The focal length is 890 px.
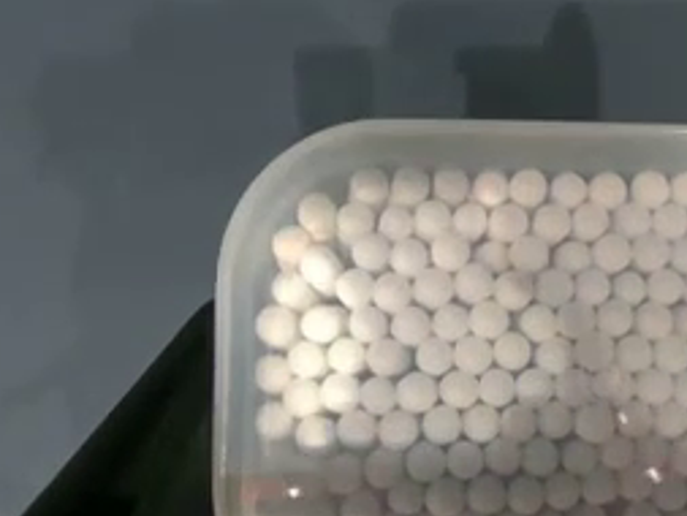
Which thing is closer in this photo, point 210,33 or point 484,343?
point 484,343

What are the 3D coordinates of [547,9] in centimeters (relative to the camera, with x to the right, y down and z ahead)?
(4.5, -5.4, 19.6)

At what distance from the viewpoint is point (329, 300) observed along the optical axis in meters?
0.107

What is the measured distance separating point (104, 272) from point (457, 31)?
89mm

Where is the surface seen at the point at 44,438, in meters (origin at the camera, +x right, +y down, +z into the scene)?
(-0.057, 0.036, 0.188)

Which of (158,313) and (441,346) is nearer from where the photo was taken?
(441,346)

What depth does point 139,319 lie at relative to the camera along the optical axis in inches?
7.52

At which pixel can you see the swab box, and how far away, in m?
(587,473), 0.099 m

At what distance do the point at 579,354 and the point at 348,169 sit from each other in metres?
0.035

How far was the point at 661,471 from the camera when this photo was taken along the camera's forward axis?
98 millimetres

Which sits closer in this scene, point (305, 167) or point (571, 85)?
point (305, 167)

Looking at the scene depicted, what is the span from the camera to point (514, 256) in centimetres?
10.4

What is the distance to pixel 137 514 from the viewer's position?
9.0 centimetres

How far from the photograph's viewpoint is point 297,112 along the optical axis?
0.198 metres

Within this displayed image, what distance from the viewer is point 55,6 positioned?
8.27 inches

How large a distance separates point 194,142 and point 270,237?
0.096m

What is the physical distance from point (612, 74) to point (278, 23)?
7.2 cm

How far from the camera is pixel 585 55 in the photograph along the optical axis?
0.631 feet
